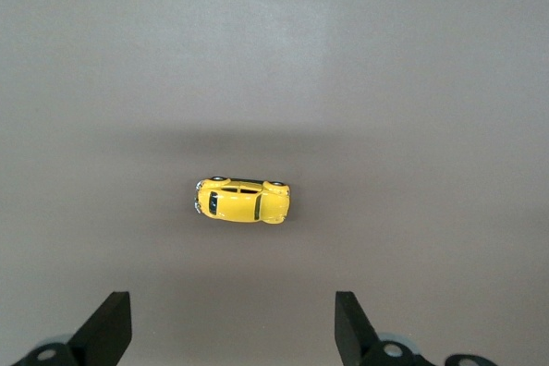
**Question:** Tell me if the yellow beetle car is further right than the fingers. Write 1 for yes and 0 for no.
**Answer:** 0

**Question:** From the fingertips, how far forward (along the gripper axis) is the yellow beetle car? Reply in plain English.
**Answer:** Approx. 22.7cm.

